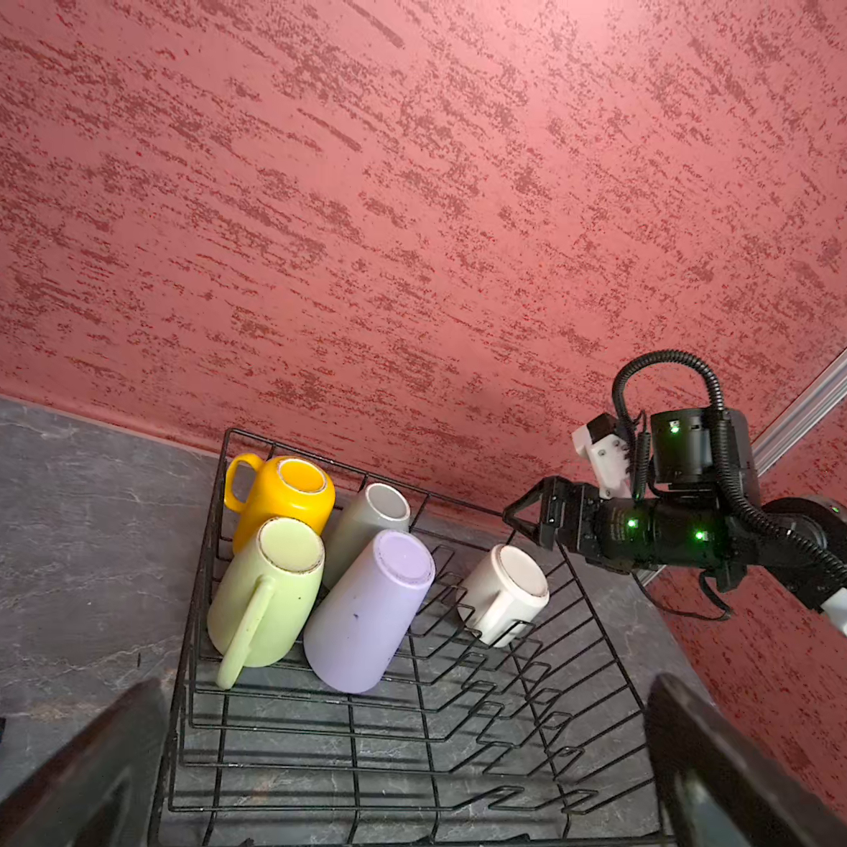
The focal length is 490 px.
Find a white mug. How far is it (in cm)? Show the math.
Position in the image: (507, 585)
Endpoints: (472, 628), (533, 560)
Apparent size = √((533 − 472)² + (628 − 560)²) = 91 px
Physical size ≈ 10.8 cm
Depth = focal length × physical size / apparent size = 490 × 10.8 / 91 = 58.2 cm
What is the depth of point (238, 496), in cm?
51.9
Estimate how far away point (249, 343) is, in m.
0.568
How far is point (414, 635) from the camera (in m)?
0.539
